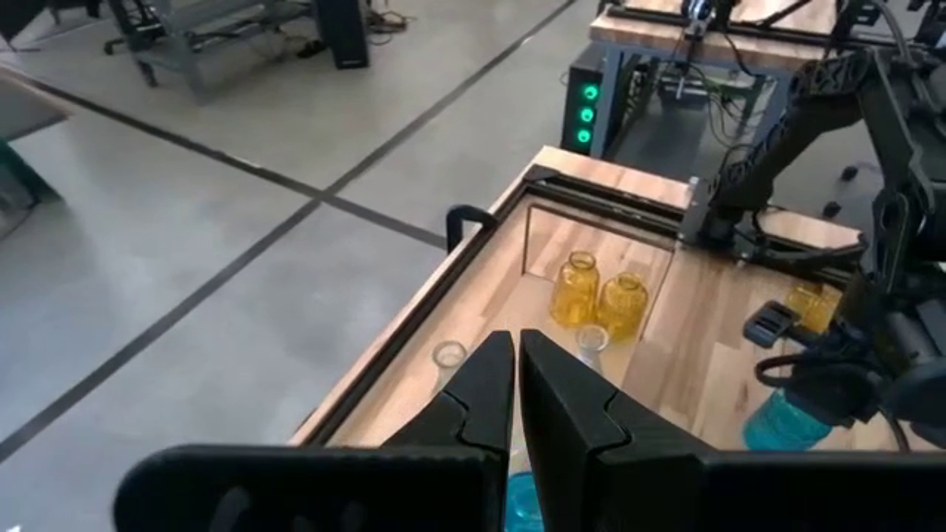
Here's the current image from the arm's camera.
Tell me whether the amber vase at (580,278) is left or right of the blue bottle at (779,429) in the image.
left
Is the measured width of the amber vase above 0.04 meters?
Yep.
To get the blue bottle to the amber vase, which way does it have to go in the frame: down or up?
up
